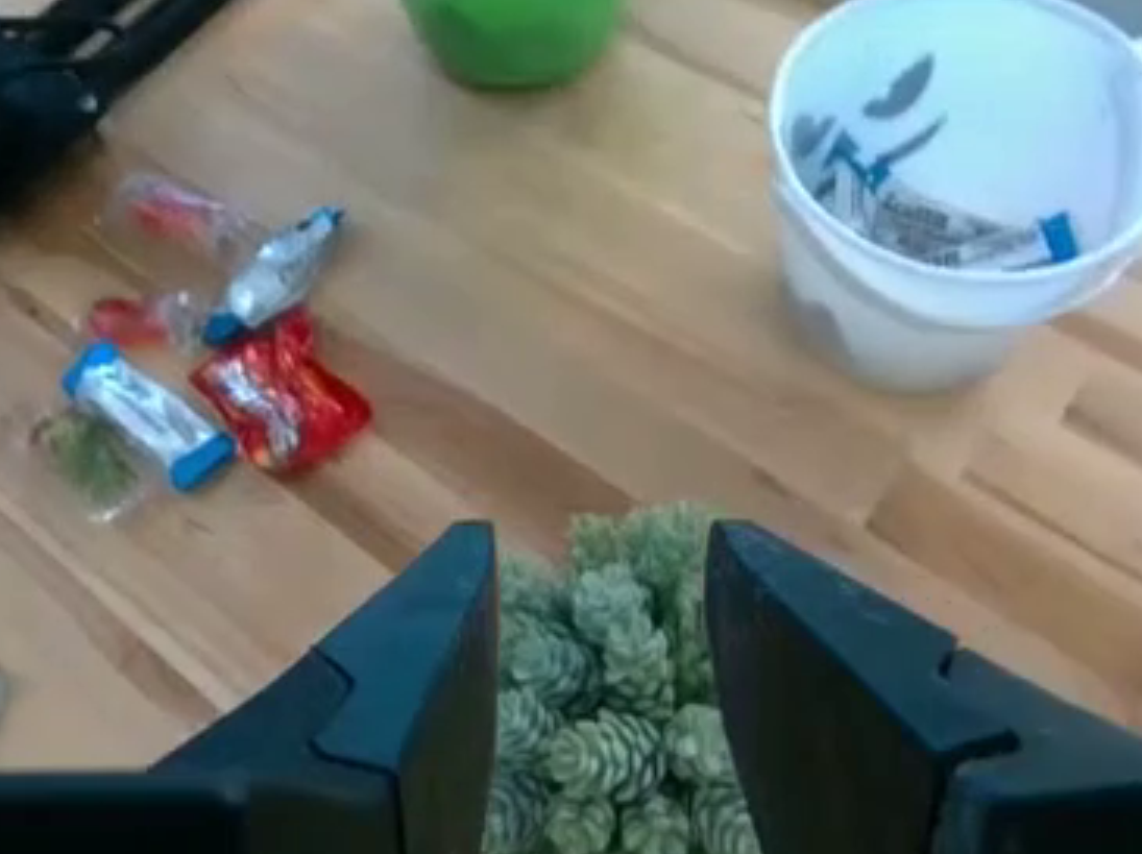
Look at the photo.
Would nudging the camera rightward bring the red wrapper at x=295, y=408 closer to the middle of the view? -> No.
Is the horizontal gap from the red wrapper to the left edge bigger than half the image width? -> No.
